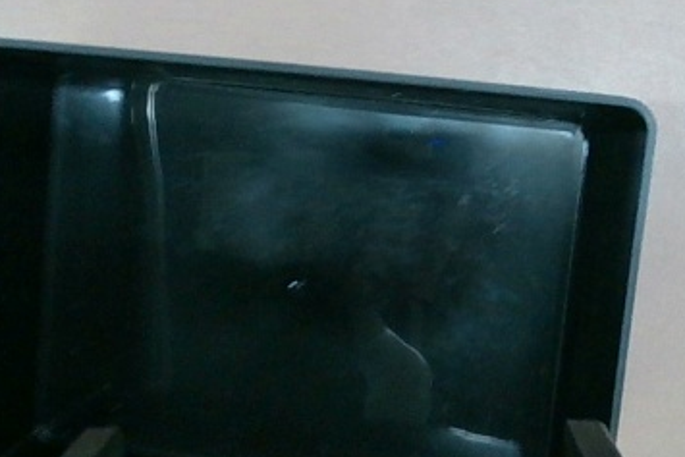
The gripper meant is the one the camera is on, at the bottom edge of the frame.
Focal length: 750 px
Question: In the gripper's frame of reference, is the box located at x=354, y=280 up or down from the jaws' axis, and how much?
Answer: 34 mm down.

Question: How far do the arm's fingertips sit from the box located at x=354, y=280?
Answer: 254 mm.

